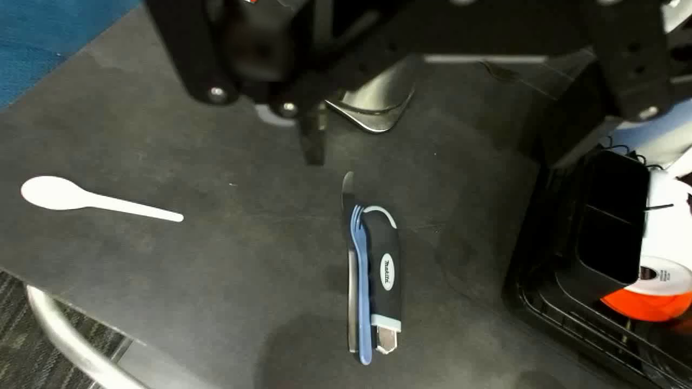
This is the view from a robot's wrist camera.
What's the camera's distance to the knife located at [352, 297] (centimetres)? 39.6 cm, roughly.
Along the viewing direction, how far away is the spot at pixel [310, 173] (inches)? I'd say 17.9 in.
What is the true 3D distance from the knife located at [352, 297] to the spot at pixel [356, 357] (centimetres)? 5.5 cm
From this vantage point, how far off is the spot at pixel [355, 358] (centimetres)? Roughly 37.6 cm.
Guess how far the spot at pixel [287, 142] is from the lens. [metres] 0.465 m from the camera.
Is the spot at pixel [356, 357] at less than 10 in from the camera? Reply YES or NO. NO.
